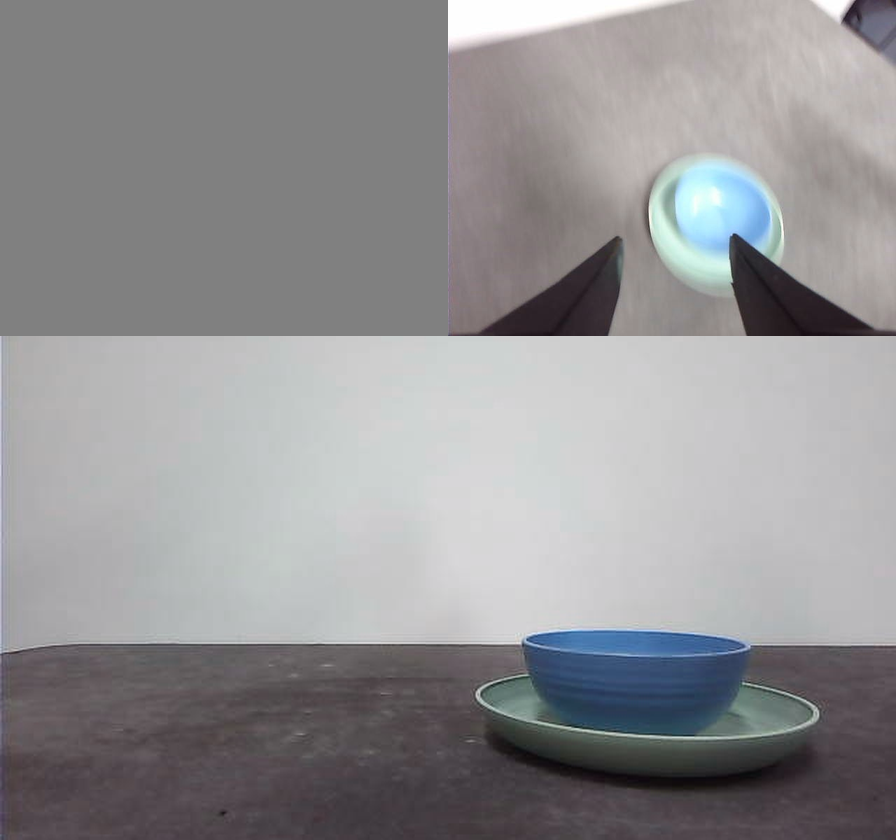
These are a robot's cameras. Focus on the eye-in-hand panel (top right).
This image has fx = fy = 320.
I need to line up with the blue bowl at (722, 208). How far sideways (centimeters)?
6.8 cm to the right
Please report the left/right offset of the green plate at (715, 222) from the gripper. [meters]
0.056 m to the right
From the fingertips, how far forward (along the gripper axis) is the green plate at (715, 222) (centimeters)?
approximately 30.8 cm
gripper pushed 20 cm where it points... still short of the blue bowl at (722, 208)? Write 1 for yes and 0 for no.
1
